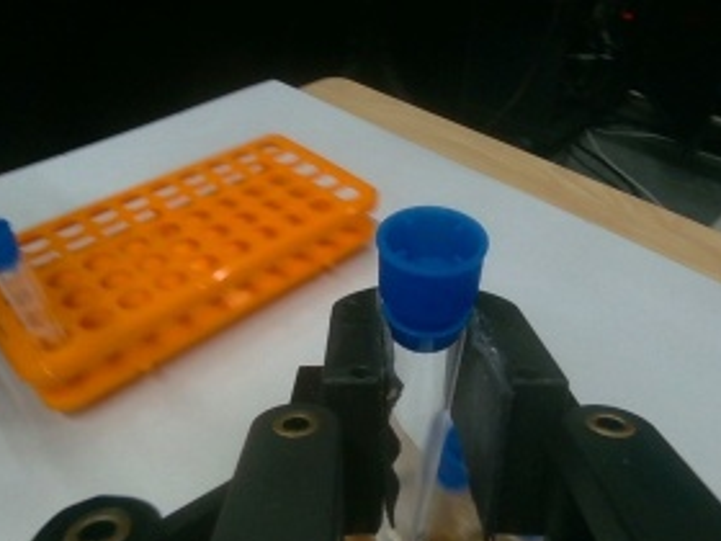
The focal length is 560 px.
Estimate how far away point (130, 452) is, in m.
0.292
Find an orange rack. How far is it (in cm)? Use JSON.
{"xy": [178, 253], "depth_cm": 33.6}
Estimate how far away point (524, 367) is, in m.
0.073
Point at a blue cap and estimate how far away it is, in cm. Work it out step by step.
Location: (431, 238)
Edge pixels: (432, 207), (432, 349)
Span in the image = 349 - 207 = 142 px
Real span ≈ 1.9 cm
Distance = focal length * real span / span in the image = 560 * 1.9 / 142 = 7.5 cm
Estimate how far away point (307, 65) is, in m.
1.547
